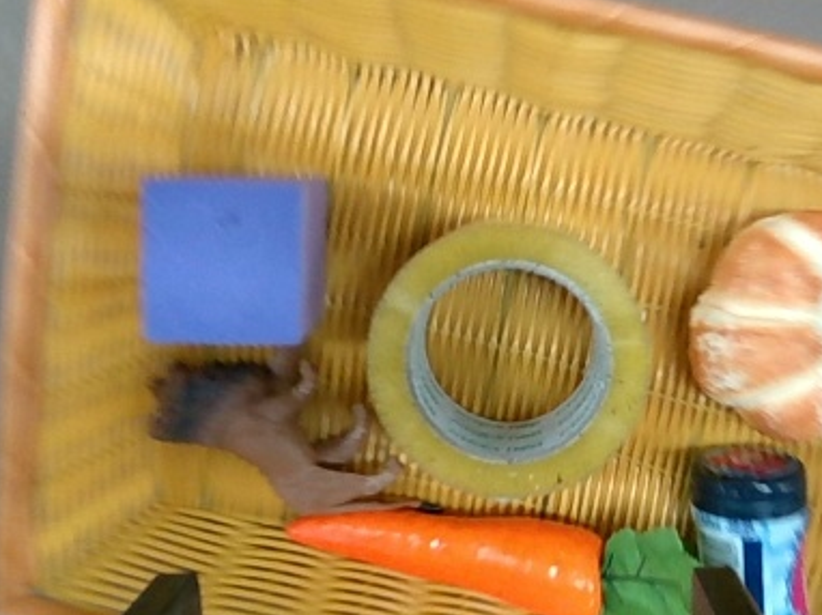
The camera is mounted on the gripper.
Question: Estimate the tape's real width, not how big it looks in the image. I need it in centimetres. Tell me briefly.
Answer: About 11.0 centimeters across.

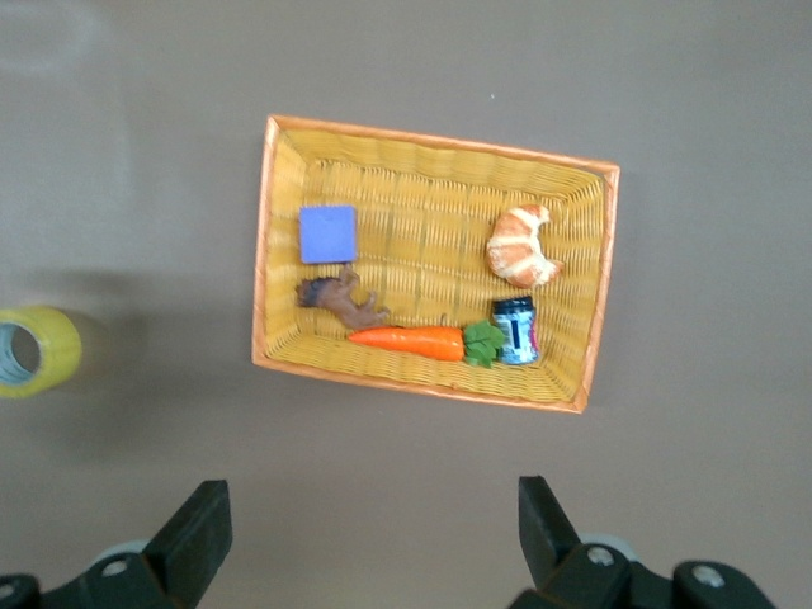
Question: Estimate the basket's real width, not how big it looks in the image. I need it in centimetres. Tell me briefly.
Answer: About 38.8 centimeters across.

